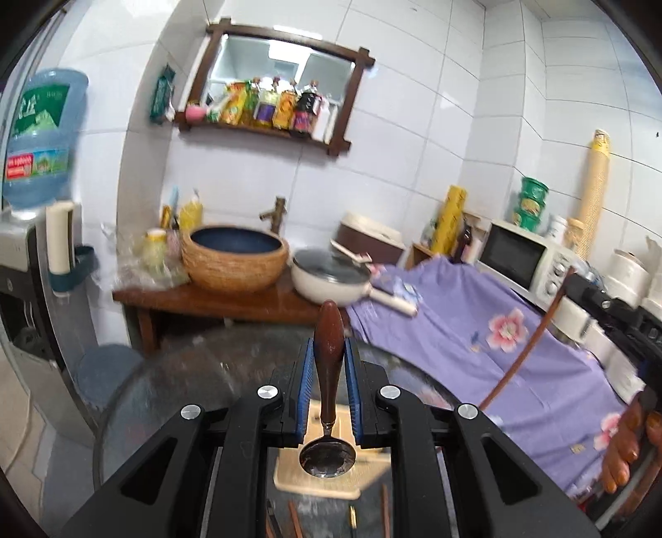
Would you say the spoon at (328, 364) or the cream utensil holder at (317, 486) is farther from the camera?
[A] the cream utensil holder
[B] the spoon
A
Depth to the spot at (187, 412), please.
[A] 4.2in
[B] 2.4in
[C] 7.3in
B
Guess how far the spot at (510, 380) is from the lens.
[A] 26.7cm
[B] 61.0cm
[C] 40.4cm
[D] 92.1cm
B
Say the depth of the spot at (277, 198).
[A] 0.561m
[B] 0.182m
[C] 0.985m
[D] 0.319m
C
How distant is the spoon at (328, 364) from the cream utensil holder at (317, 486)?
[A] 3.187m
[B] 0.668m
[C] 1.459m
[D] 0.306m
D
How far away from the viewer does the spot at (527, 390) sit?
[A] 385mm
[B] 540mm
B
